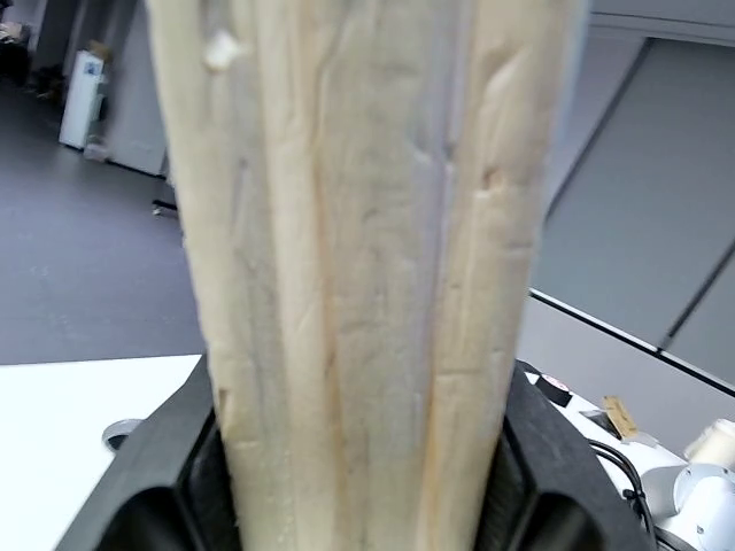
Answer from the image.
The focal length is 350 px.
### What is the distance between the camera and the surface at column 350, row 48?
approx. 0.040 meters

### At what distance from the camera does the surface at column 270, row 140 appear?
approx. 0.044 meters

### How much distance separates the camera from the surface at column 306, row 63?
approx. 0.041 meters

